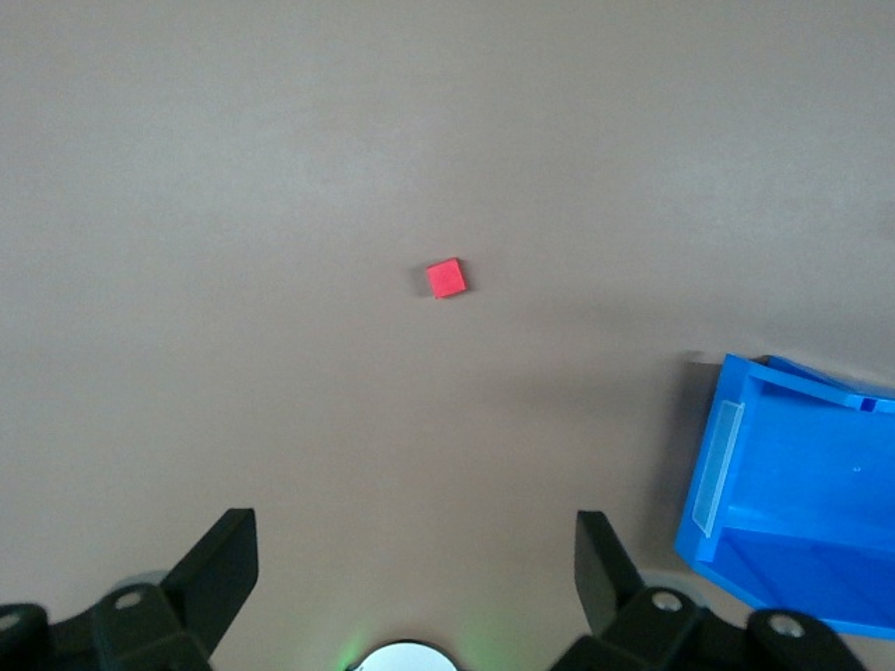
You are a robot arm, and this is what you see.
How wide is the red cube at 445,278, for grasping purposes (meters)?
Roughly 0.039 m
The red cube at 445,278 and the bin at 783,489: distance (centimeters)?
Roughly 48.4 cm
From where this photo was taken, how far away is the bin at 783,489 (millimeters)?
Roughly 652 mm
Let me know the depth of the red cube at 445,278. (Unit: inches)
Roughly 23.0 in
